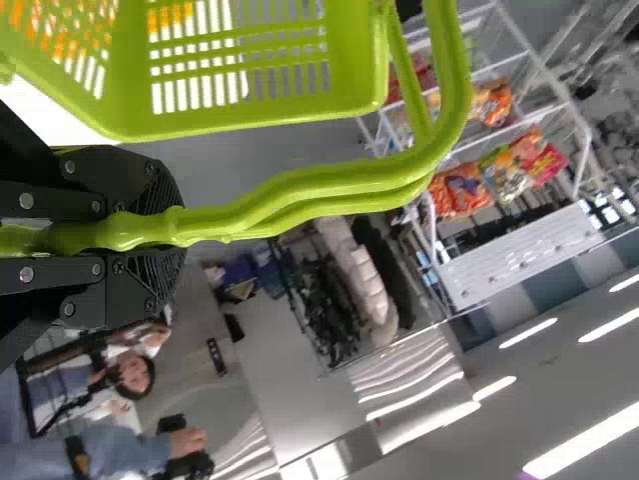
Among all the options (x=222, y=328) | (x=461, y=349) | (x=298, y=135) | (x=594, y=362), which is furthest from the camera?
(x=461, y=349)

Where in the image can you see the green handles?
(311,205)

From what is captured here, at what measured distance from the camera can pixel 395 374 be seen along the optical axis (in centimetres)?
363.8

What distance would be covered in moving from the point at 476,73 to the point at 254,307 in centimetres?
411.4

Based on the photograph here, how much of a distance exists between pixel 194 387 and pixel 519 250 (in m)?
3.131

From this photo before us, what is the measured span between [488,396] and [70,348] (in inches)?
194.29

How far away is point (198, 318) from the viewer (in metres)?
3.830

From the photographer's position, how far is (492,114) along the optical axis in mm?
1694

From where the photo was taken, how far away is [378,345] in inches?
134.22

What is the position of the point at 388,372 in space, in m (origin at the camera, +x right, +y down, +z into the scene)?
(0.652, 1.266, 3.638)

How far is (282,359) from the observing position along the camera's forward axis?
4.886 meters

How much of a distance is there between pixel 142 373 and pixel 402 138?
173.0 centimetres

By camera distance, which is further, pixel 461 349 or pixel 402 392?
pixel 461 349

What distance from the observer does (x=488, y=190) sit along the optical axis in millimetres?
1674

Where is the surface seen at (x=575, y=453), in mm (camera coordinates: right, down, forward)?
(1747, 1477, 2641)

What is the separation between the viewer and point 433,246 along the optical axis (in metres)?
1.551

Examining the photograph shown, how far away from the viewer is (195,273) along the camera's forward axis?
12.935 ft

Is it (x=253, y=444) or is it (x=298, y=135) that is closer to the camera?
(x=298, y=135)
